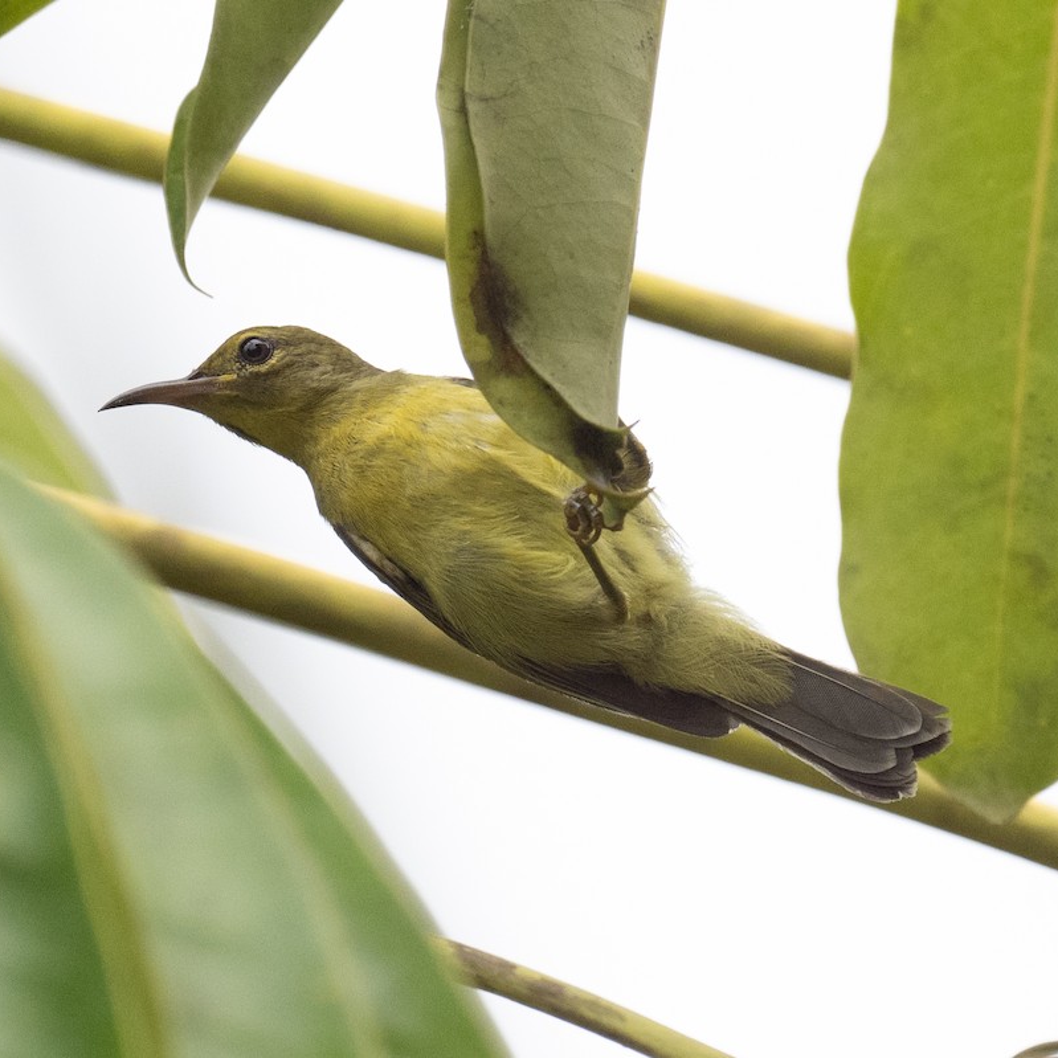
- Give me the range from the camera to the sunbird.
A. 62.4 cm
B. 21.8 cm
C. 12.9 cm
D. 36.9 cm
- D.
